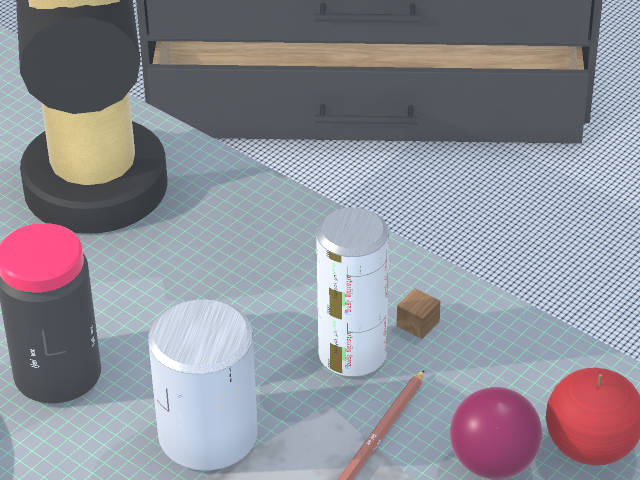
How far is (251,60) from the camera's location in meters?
2.86

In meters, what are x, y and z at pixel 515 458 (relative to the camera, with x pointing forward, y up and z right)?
(1.347, -0.155, 0.138)

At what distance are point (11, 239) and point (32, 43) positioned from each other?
0.17 metres

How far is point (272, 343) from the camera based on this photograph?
4.892 feet

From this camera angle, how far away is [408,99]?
2.69m

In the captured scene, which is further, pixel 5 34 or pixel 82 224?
pixel 5 34

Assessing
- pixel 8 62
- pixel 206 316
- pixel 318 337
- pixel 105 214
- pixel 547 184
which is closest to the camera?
pixel 206 316

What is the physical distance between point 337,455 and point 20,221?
1.228 ft

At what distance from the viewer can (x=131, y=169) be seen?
159.6 centimetres

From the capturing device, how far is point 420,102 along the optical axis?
2.69 metres

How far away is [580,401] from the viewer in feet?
4.45

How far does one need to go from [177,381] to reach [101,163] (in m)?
0.30

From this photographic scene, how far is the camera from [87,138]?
1549mm

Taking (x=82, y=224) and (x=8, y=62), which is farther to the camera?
(x=8, y=62)

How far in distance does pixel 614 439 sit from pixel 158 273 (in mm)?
411

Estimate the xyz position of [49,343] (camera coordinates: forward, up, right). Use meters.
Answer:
(1.396, -0.076, -0.198)

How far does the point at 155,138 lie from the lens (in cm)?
162.6
